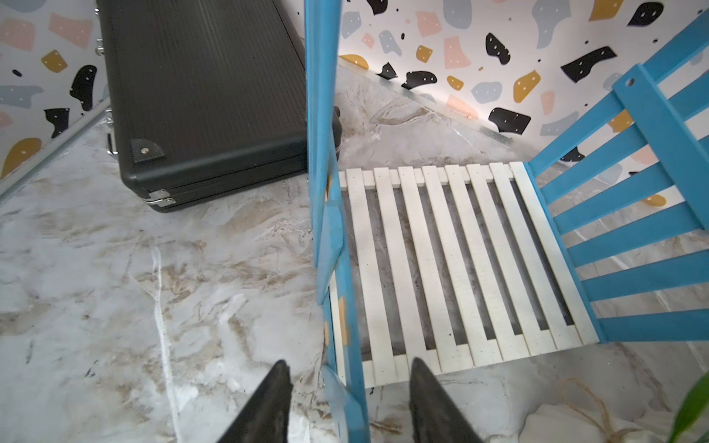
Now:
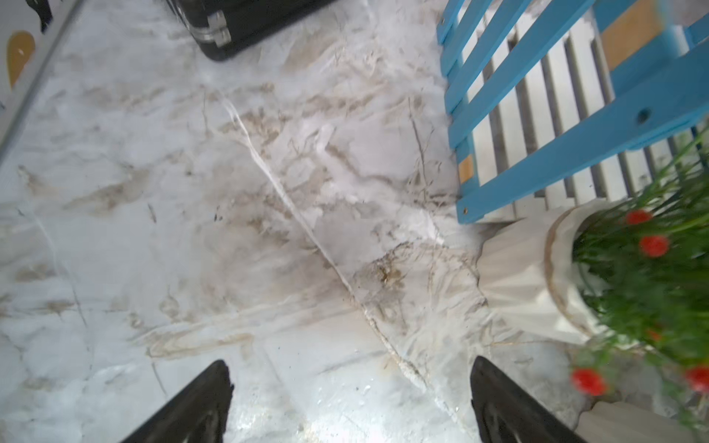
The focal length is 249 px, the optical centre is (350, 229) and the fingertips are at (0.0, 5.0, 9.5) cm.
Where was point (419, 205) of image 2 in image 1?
[302, 411]
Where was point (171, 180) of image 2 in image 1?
[66, 320]
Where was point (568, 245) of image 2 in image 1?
out of view
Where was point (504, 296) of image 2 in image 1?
out of view
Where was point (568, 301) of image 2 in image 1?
out of view
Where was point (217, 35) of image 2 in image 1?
[160, 201]
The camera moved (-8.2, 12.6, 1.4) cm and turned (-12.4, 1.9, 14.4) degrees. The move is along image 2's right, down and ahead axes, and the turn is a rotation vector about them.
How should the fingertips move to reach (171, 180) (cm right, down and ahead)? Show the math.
Same point in image 1: (66, 320)
Lens distortion: small
With the camera's turn undone = (66, 320) rotated by (12.4, -1.9, -14.4) degrees = (95, 329)
Disparity in y = 329 - 180 = 149 px
Pixels from centre = 329 - 229 = 100 px
Depth = (focal length * move down - pixels from centre * move ahead) / disparity = (249 * 12.6 - 100 * 1.4) / 149 = (3137.4 - 140) / 149 = 2997.4 / 149 = 20.1 cm
Right of the camera: about -14.5 cm
Down from the camera: about -3.7 cm
Offset = (right, down, depth) - fingertips = (-14.5, -3.7, 20.1) - (0.0, 5.0, 9.5) = (-14.5, -8.7, 10.6) cm
Would closing now pinch that exact spot? no
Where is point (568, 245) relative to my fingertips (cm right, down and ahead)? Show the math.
Same point in image 1: out of view, so can't triangulate
Depth: about 15.1 cm
Right of the camera = (x - centre x) * depth / focal length = (568 - 350) * 15.1 / 249 = 13.2 cm
Down from the camera = (y - centre y) * depth / focal length = (245 - 229) * 15.1 / 249 = 1.0 cm
Offset = (right, down, depth) - fingertips = (13.2, 1.0, 15.1) - (0.0, 5.0, 9.5) = (13.2, -4.0, 5.6) cm
Would closing now pinch that exact spot? no
